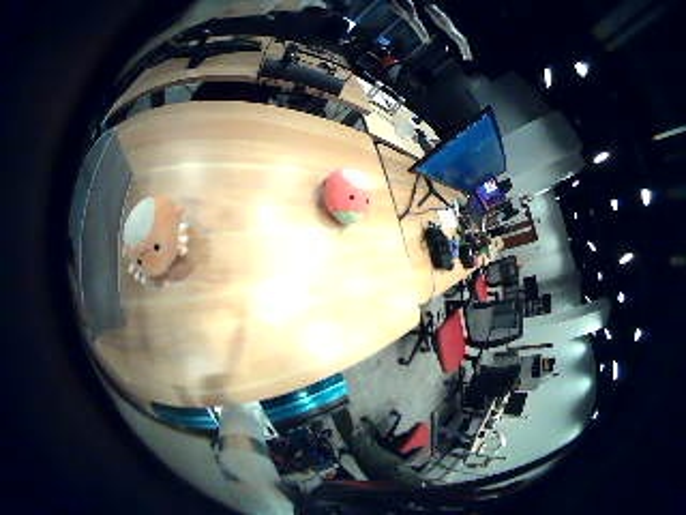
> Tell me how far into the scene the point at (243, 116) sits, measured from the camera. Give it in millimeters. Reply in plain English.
Roughly 316 mm.
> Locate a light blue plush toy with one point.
I can't answer that: there isn't a light blue plush toy in the photo.
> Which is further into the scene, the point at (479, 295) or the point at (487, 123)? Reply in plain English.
The point at (479, 295) lies farther out.
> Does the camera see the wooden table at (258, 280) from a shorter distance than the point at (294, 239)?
Yes.
